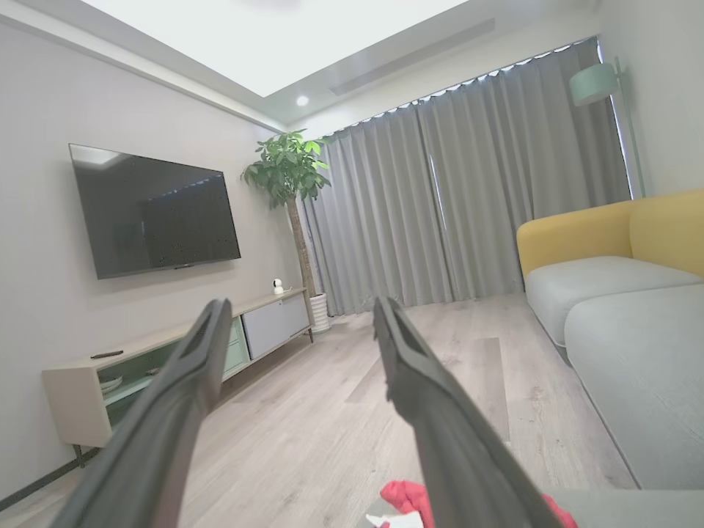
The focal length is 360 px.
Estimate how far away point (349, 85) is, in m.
3.548
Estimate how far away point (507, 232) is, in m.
3.355
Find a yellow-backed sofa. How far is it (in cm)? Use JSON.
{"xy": [675, 234], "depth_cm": 163.8}
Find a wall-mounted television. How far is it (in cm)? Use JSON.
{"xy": [153, 212], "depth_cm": 222.4}
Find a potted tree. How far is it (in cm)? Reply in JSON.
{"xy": [287, 169], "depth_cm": 325.8}
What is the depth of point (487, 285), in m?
3.491
